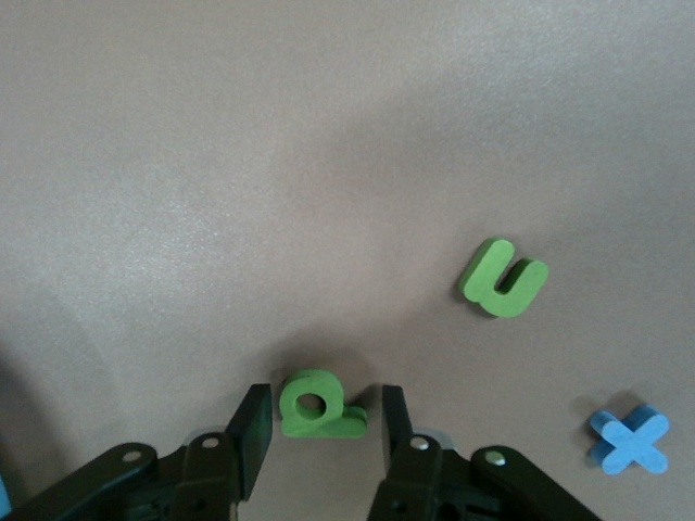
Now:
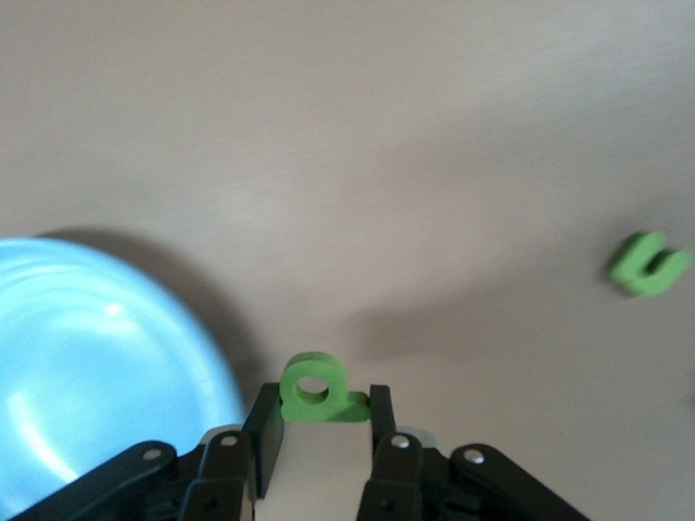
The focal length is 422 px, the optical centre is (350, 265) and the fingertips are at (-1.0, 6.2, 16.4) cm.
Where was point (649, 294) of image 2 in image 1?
[506, 316]
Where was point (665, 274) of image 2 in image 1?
[521, 290]
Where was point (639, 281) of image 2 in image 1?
[493, 300]
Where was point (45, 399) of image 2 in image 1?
out of view
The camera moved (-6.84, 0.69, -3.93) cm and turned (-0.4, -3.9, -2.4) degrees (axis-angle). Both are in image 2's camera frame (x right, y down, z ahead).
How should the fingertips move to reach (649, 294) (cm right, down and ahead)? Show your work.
Match in image 1: (506, 316)
Lens distortion: small
With the camera's turn undone = (506, 316) rotated by (0.4, 3.9, 2.4) degrees = (537, 322)
Disparity in x = 537 - 649 = -112 px
Pixels from centre = 537 - 350 = 187 px
Depth = (focal length · move right - pixels from centre · move ahead) / disparity = (422 · (-6.84) - 187 · (-3.93)) / (-112) = (-2886.48 - (-734.91)) / (-112) = -2151.57 / (-112) = 19.2 cm
Right of the camera = (x - centre x) · depth / focal length = (649 - 350) · 19.2 / 422 = 13.6 cm
Down from the camera = (y - centre y) · depth / focal length = (294 - 265) · 19.2 / 422 = 1.3 cm
Offset = (right, down, depth) - fingertips = (13.6, 1.3, 19.2) - (-1.0, 6.2, 16.4) = (14.6, -4.9, 2.8) cm
Between the fingers? no
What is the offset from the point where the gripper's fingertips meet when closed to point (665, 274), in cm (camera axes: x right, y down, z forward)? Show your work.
Match in image 1: (521, 290)
Lens distortion: small
With the camera's turn undone = (521, 290) rotated by (0.4, 3.9, 2.4) degrees = (554, 296)
Disparity in x = 554 - 665 = -111 px
Pixels from centre = 554 - 350 = 204 px
Depth = (focal length · move right - pixels from centre · move ahead) / disparity = (422 · (-6.84) - 204 · (-3.93)) / (-111) = (-2886.48 - (-801.72)) / (-111) = -2084.76 / (-111) = 18.8 cm
Right of the camera ≈ 14.2 cm
Down from the camera ≈ 0.4 cm
Offset = (right, down, depth) - fingertips = (14.2, 0.4, 18.8) - (-1.0, 6.2, 16.4) = (15.2, -5.8, 2.4) cm
Between the fingers? no
